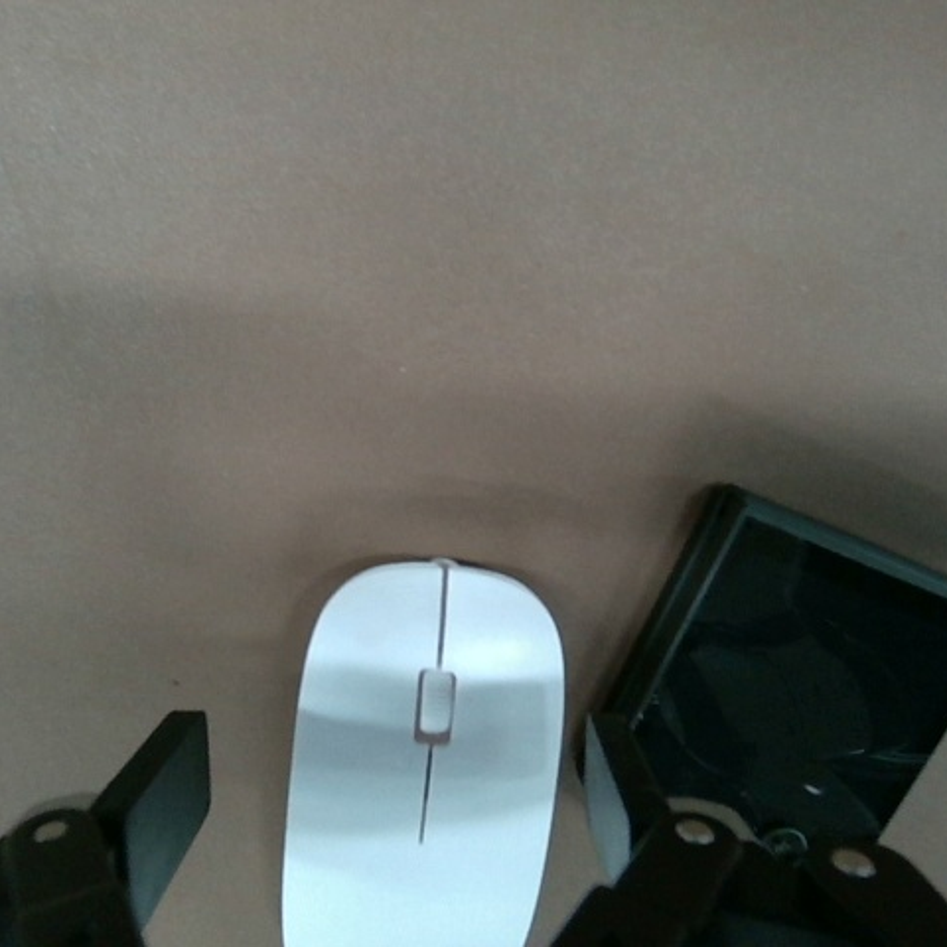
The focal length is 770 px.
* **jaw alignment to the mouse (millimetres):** 8 right / 20 up
